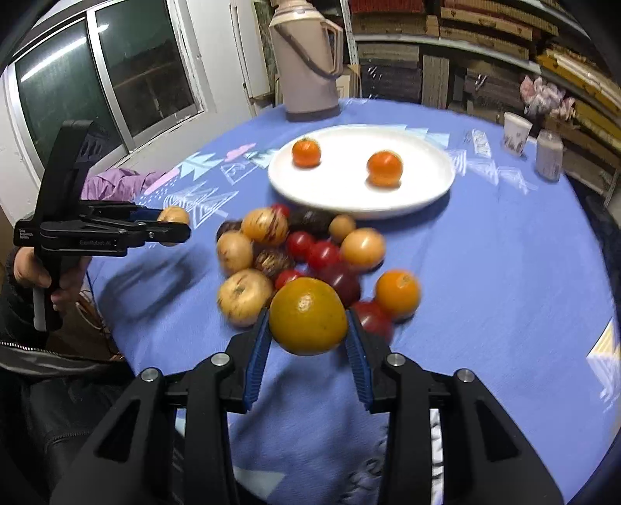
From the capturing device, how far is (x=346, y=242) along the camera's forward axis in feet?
0.686

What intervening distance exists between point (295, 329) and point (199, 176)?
438mm

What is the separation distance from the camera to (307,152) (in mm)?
328

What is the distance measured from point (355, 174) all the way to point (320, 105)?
1.162ft

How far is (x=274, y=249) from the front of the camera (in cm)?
21.8

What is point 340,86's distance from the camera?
1213 millimetres

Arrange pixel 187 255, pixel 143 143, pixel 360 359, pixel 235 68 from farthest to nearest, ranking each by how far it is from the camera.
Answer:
pixel 235 68 → pixel 143 143 → pixel 187 255 → pixel 360 359

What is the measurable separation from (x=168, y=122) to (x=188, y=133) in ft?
0.562

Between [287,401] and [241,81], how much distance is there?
177.7 centimetres

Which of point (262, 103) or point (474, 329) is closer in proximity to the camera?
point (474, 329)

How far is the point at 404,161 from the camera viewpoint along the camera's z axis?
32.6cm

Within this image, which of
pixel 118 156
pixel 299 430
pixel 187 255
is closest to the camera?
pixel 299 430

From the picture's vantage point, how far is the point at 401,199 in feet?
0.863

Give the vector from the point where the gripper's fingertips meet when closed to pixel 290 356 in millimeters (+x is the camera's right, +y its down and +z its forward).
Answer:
(-13, 39, 39)

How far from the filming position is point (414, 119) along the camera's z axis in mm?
492

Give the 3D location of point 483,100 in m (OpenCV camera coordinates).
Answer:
(0.981, -0.861, 0.828)

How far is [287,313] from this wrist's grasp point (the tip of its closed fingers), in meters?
0.037

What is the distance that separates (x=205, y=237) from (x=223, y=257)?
96 mm

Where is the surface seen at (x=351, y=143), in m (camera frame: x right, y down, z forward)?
(0.077, -0.195, 0.380)

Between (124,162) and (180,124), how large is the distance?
0.429 meters

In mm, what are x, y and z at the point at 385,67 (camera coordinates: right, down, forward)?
(476, -1140, 1055)

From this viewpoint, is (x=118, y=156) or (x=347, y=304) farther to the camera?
(x=118, y=156)

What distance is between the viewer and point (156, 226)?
0.173 m

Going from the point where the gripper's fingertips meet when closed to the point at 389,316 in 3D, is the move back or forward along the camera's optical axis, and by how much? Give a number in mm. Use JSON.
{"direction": "forward", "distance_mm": 31}

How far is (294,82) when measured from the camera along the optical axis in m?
0.491

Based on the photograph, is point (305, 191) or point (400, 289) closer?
point (400, 289)

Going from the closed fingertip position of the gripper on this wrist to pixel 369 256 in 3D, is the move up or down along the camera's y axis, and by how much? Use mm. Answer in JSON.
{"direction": "up", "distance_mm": 36}
